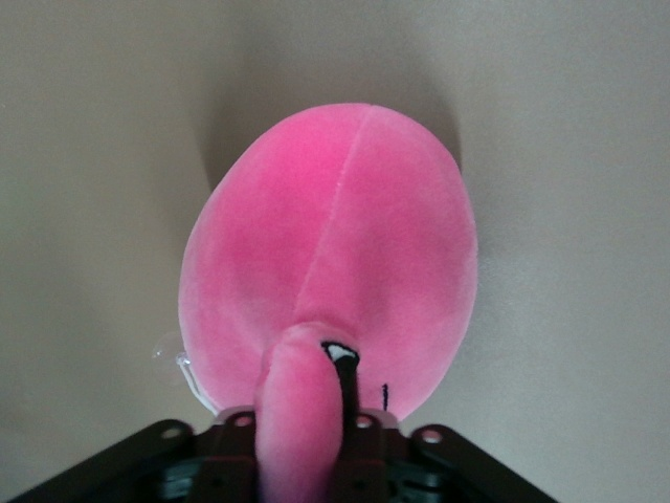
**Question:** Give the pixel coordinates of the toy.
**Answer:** (335, 241)

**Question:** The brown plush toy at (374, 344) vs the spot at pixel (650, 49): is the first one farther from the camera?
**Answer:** I don't see a brown plush toy.

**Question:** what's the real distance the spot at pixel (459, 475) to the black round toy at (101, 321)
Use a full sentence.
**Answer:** I can't find the black round toy in this picture.

